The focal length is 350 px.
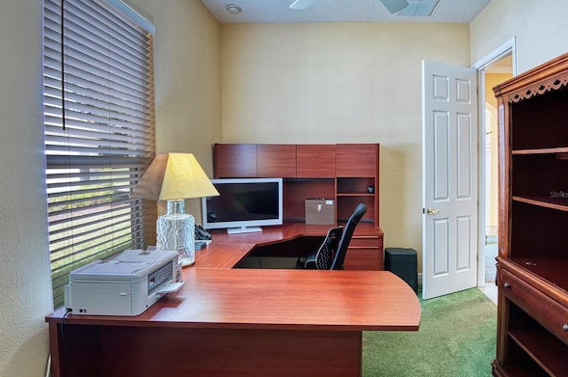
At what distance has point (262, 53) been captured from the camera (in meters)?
3.80

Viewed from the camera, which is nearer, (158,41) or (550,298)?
(550,298)

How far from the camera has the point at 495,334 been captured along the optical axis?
2.71m

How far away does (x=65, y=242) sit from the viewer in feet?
5.03

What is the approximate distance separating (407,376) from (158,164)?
1983 millimetres

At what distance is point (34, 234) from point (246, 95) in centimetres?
284

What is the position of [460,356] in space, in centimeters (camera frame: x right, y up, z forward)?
(120, -114, 241)

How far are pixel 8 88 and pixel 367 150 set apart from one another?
2891 mm

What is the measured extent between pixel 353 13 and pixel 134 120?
249 cm

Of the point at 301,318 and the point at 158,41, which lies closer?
the point at 301,318

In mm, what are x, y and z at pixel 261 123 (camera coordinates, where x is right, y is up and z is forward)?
(-243, 702, 3845)

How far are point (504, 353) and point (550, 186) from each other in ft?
3.31

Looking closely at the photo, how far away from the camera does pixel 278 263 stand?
3550 mm

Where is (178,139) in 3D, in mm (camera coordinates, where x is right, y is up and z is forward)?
(-801, 374, 2676)

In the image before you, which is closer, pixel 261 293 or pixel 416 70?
pixel 261 293

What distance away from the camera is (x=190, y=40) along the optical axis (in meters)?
2.94

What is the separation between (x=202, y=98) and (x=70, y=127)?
177cm

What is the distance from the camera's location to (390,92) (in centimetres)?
378

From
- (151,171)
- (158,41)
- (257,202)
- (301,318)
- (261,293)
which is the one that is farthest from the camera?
(257,202)

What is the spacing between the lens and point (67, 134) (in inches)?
60.9

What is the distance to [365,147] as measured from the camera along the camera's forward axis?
3488 millimetres

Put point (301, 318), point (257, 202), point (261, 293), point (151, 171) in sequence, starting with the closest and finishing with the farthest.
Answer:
point (301, 318), point (261, 293), point (151, 171), point (257, 202)

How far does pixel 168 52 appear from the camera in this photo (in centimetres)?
252
